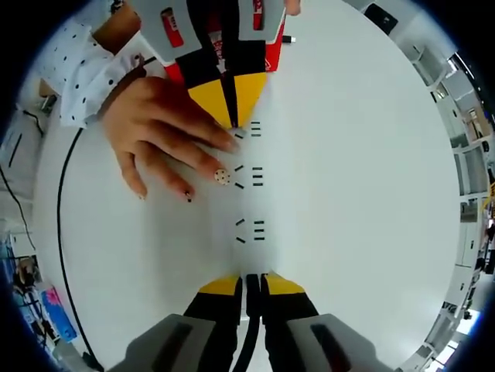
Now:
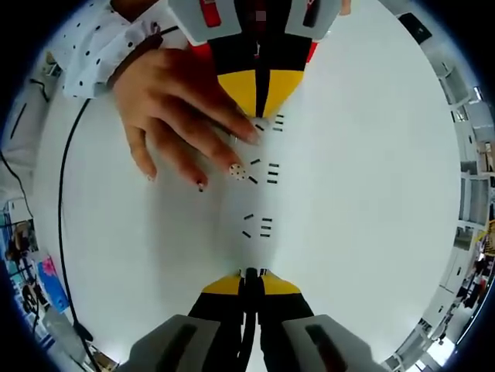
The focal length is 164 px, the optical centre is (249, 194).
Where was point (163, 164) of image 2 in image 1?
[152, 181]
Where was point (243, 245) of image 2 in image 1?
[238, 251]
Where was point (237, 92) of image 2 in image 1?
[208, 103]
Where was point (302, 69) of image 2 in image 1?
[263, 70]
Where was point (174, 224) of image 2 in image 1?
[168, 238]
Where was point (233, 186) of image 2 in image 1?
[220, 193]
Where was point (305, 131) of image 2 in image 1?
[282, 132]
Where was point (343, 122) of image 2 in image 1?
[319, 117]
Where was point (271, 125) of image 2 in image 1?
[249, 132]
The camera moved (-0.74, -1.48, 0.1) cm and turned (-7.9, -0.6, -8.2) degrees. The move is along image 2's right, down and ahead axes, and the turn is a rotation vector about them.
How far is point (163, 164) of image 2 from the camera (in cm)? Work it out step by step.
Match in image 1: (152, 181)
Lens distortion: too large to triangulate
Depth by eye ≈ 12.2 cm
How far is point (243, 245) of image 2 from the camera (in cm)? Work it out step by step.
Match in image 1: (238, 251)
Lens distortion: small
Without the rotation = (238, 251) rotated by (7.9, 0.6, 8.2) degrees = (234, 225)
Parallax in y = 225 − 245 = -20 px
Pixels from centre = 225 − 194 = 31 px
Depth = (focal length × move down − pixels from centre × move ahead) ÷ parallax = (164 × (-1.48) − 31 × 0.1) ÷ (-20) = (-242.72 − 3.1) ÷ (-20) = -245.82 ÷ (-20) = 12.3 cm
